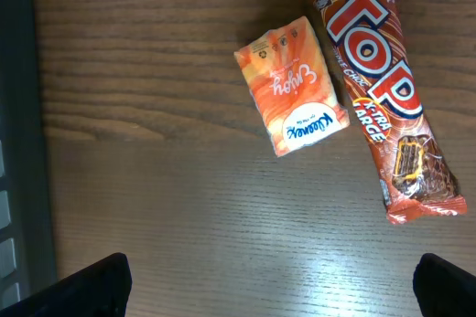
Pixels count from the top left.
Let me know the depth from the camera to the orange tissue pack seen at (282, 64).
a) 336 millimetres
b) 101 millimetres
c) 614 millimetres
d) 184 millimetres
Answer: d
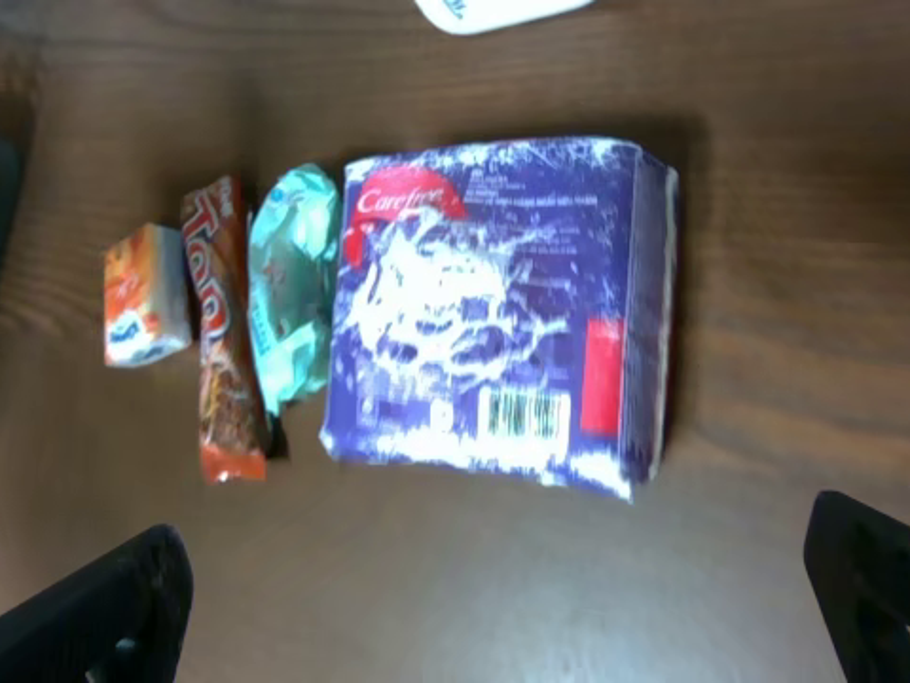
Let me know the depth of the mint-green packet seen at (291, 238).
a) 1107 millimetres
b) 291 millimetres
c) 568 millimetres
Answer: b
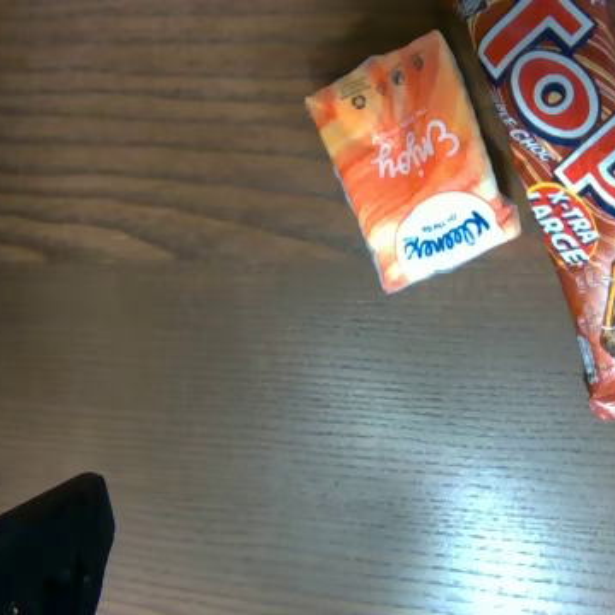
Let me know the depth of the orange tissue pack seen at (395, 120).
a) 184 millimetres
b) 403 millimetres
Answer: a
